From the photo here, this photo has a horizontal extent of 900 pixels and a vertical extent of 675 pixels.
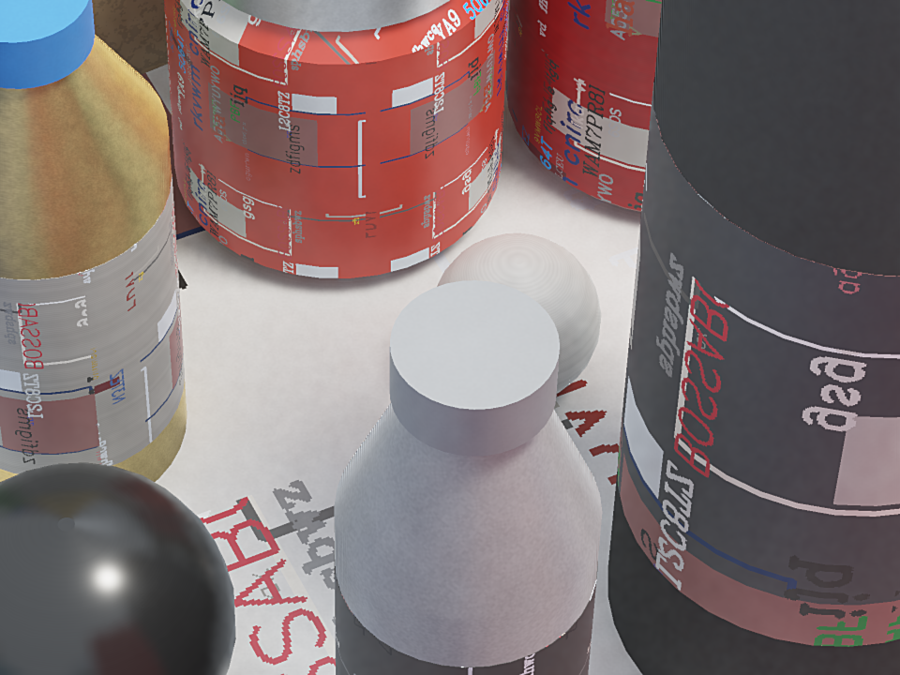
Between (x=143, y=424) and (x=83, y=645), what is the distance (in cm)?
9.2

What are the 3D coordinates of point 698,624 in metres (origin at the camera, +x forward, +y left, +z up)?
(0.685, -0.052, -0.061)

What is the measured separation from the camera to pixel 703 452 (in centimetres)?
64.6

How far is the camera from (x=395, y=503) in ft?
1.928

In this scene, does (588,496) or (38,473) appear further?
(38,473)

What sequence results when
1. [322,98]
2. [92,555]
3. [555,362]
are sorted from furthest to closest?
[322,98] > [92,555] > [555,362]

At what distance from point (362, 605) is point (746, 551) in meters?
0.093

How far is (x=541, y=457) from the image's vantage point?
1.916ft

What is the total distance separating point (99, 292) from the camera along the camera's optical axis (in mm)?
689

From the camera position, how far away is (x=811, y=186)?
0.575 m

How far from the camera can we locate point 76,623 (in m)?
0.650

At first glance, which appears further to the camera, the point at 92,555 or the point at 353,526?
the point at 92,555

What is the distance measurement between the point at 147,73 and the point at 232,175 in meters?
0.080

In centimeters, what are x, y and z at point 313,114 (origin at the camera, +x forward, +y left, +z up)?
(74.2, 3.1, 5.1)

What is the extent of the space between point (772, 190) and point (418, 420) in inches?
2.99

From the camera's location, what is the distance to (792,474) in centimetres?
63.5

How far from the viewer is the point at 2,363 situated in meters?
0.702
